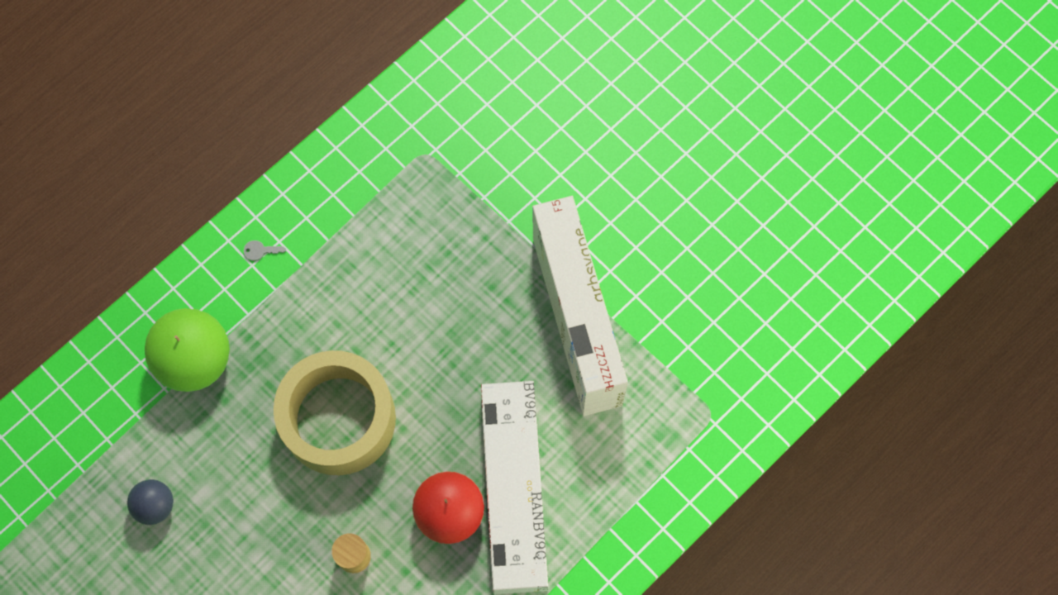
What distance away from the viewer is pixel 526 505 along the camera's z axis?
1330 mm

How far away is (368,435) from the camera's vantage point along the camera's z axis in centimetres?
133.7

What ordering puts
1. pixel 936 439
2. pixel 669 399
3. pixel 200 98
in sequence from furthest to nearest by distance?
pixel 200 98, pixel 936 439, pixel 669 399

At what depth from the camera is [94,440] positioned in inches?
54.62

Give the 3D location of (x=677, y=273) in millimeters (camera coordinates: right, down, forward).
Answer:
(138, -23, 1430)

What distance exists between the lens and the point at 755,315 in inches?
55.81

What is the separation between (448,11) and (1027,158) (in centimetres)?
104.8

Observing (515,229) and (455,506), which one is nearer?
(455,506)

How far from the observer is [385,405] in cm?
134.4

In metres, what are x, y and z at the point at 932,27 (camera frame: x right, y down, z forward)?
(0.395, -0.264, 1.501)

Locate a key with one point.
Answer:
(260, 250)

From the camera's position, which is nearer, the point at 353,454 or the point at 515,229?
the point at 353,454

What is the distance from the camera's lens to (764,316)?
1.417 m

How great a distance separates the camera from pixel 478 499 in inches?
52.18

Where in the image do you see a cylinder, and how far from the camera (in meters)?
[351, 553], 1.317 meters

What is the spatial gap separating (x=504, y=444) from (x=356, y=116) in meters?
0.360

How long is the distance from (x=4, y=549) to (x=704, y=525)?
0.620 meters

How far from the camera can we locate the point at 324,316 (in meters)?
1.419

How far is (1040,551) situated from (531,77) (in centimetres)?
102.9
